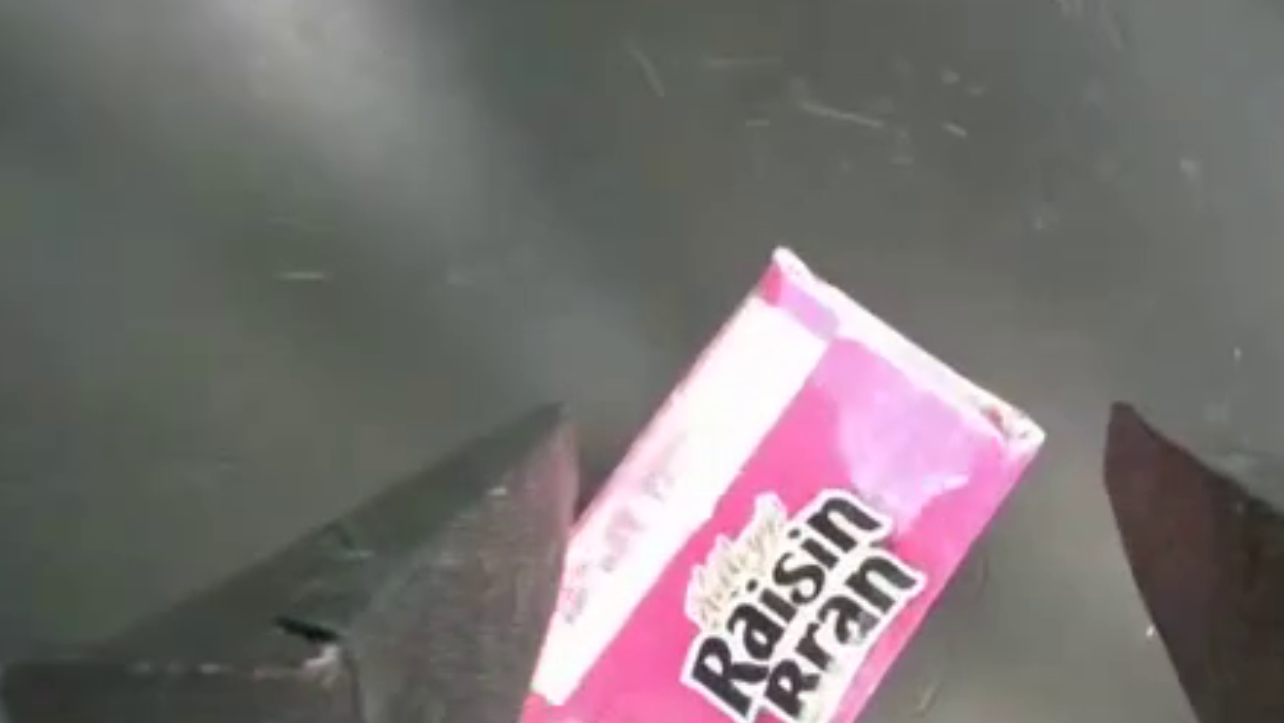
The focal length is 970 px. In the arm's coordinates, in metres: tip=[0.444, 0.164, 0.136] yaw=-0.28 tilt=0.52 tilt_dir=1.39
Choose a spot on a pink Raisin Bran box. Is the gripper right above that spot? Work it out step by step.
Pink Raisin Bran box: pixel (823, 466)
Spot straight below the gripper: (874, 463)
Offset right in the picture ≈ -0.007 m
Offset up in the picture ≈ -0.001 m
Picture right, in the arm's axes = (cos(yaw), sin(yaw)) = (cos(-0.28), sin(-0.28)) = (0.961, -0.276)
Picture up, in the arm's axes = (-sin(yaw), cos(yaw)) = (0.276, 0.961)
Move = offset right * picture right + offset up * picture up = -0.007 * (0.961, -0.276) + (-0.001) * (0.276, 0.961) = (-0.007, 0.001) m
Goal = tip + move = (0.444, 0.164) + (-0.007, 0.001) = (0.437, 0.165) m
Length of the move = sqrt((-0.007)^2 + 0.001^2) = 0.007 m
Lined up (within 0.02 m)? 0.007 < 0.02, so yes
